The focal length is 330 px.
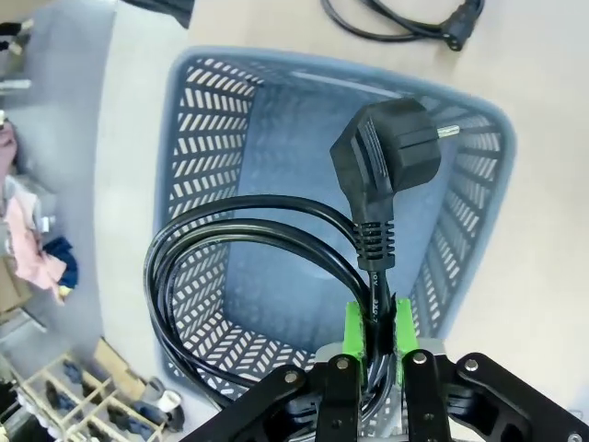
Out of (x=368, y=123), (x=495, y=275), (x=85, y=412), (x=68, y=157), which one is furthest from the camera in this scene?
(x=85, y=412)

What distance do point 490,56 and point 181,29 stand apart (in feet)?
4.59

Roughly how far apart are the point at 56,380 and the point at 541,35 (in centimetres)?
308.5

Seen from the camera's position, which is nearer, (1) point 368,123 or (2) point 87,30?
(1) point 368,123

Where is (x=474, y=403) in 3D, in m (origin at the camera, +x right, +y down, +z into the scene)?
(0.056, 0.056, 0.084)

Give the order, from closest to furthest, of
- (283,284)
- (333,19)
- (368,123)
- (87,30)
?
(368,123)
(333,19)
(283,284)
(87,30)

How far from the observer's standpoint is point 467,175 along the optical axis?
228mm

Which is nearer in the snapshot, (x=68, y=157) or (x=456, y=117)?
(x=456, y=117)

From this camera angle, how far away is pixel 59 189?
1736 millimetres

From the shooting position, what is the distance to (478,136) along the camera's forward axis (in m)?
0.21

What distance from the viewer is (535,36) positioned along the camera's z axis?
0.711ft

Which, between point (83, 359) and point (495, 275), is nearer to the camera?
point (495, 275)

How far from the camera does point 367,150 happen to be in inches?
4.37

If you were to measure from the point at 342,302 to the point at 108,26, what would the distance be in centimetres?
182.3

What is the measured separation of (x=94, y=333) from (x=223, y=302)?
2.24 metres

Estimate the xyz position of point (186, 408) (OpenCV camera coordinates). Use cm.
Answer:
(-75.0, 124.9, 197.6)

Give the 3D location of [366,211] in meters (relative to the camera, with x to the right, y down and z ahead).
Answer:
(0.026, -0.005, 0.118)

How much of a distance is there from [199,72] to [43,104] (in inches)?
86.42

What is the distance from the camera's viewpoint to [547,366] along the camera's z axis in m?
0.30

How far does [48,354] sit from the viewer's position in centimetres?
244.6

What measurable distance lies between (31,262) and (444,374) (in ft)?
7.75

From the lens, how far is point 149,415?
210.3 cm

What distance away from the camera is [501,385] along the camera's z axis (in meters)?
0.08
